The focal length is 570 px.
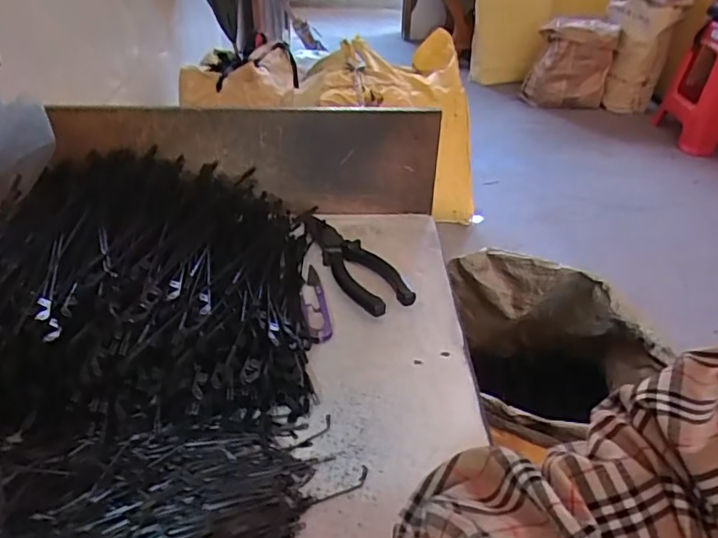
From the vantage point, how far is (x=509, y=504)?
27.5 centimetres

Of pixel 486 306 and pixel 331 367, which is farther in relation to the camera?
pixel 486 306

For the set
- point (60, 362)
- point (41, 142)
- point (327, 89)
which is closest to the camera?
point (60, 362)

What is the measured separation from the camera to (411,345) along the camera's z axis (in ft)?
1.48

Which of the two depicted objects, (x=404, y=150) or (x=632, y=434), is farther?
(x=404, y=150)

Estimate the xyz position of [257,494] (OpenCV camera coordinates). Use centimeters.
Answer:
(-5.9, 13.2, 33.6)

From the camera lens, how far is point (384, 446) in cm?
37.3

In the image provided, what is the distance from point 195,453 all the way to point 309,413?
7.8cm

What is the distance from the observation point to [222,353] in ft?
1.28

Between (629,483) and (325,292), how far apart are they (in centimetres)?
29.1

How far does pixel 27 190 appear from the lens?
523 millimetres

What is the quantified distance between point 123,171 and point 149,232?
106mm

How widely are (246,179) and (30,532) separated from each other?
1.239 ft

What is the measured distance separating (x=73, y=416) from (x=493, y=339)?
2.193ft

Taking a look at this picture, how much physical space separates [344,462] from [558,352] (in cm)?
61.1

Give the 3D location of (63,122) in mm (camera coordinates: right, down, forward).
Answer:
(-289, -143, 561)

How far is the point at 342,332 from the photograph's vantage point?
0.46m

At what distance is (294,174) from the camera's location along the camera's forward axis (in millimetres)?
598

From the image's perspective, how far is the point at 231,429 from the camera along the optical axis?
14.67 inches

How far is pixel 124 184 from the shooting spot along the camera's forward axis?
1.691 feet

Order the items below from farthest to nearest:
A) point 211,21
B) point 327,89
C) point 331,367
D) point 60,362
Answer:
point 211,21, point 327,89, point 331,367, point 60,362

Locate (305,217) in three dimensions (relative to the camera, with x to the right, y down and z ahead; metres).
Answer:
(-0.055, -0.052, 0.587)

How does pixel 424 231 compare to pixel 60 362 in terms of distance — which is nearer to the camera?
pixel 60 362
